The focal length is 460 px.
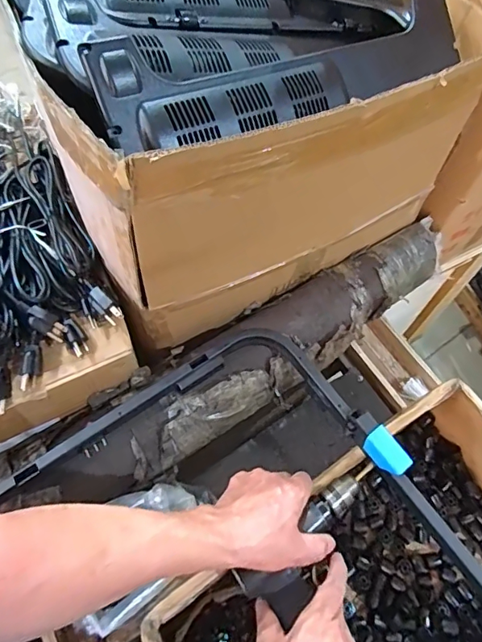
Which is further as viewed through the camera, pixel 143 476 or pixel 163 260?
pixel 143 476

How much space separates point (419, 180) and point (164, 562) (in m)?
0.596

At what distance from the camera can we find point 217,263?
583mm

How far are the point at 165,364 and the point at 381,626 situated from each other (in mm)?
462

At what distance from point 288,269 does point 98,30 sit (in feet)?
1.304

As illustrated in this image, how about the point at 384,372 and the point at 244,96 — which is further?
the point at 384,372

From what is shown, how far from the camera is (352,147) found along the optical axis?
20.03 inches

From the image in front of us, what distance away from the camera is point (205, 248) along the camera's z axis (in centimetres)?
54.9

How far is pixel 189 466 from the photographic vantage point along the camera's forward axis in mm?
865

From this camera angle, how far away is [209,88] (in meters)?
0.447

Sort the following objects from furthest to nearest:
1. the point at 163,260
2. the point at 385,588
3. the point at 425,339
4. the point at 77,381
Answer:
the point at 425,339 > the point at 385,588 > the point at 77,381 > the point at 163,260

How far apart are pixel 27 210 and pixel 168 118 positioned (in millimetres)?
316

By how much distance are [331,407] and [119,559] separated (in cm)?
31.2

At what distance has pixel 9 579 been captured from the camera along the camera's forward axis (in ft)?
1.294

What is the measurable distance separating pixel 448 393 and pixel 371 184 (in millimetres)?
321

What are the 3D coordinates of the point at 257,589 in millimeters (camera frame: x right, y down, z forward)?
(19, 278, 548)

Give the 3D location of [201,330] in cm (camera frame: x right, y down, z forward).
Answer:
(-6.0, 0.9, 72.4)

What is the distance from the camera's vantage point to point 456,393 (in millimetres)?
706

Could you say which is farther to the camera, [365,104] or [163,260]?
[163,260]

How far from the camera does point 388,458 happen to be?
57.8cm

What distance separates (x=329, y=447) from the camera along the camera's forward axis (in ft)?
2.716

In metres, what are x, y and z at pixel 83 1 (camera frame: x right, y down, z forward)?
(-0.171, -0.344, 0.455)

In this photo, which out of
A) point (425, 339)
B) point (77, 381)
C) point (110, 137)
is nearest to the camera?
point (110, 137)
